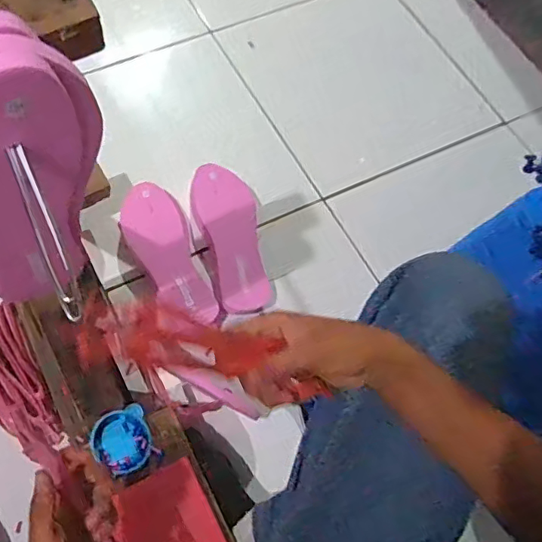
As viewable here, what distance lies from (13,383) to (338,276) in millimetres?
511

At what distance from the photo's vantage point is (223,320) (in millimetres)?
791

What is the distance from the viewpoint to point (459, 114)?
1.133 m

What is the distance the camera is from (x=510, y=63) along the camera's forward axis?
1176 mm

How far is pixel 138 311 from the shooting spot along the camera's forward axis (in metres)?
0.785

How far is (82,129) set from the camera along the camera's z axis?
28.6 centimetres

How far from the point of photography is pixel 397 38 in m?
1.141

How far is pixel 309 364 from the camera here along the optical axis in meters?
0.462

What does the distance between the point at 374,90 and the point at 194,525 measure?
0.912 metres

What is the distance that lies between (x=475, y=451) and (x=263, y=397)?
0.166 meters

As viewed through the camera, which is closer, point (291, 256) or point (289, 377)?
point (289, 377)

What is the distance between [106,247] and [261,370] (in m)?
0.429

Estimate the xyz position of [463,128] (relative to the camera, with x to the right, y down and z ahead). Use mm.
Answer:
(335, -266, 1139)

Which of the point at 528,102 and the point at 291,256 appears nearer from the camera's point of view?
the point at 291,256

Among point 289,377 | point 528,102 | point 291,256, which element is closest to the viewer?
point 289,377

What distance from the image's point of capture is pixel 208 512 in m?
0.627

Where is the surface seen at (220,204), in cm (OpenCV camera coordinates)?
(-8.6, -10.2, 83.4)

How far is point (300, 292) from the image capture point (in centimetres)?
85.8

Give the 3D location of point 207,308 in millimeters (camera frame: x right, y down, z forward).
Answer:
(-98, 54, 778)

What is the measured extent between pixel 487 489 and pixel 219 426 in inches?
13.79

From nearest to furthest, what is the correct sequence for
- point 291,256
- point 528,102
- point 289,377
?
point 289,377, point 291,256, point 528,102

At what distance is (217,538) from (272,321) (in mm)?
308
